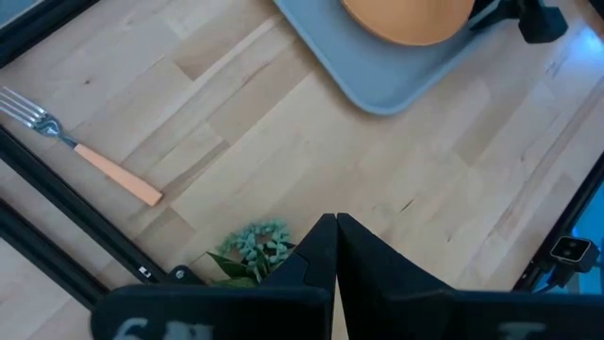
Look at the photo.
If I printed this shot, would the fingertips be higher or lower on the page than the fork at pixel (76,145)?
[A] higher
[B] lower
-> B
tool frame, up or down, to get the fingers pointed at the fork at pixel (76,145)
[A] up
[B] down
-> B
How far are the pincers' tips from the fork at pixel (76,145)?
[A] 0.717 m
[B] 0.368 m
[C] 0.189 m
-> B
